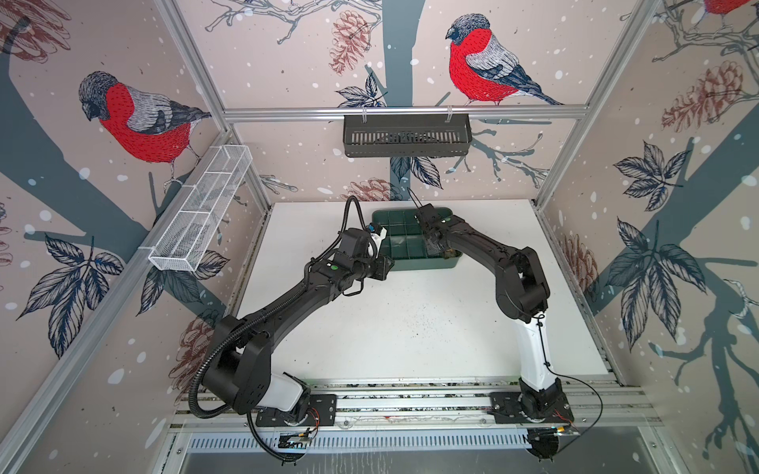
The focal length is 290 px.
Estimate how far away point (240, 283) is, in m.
1.04
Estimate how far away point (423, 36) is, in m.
0.81
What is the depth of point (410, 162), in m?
1.13
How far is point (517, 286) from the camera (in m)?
0.57
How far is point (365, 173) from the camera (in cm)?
115.9
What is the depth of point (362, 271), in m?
0.70
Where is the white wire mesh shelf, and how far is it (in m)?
(181, 246), 0.706 m
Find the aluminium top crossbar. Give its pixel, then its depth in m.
(438, 113), 0.922 m
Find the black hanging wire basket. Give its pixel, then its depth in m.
(369, 139), 1.068 m
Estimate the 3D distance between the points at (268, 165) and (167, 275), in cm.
53.0
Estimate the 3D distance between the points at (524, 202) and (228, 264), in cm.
118.6
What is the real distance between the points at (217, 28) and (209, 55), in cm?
7.6
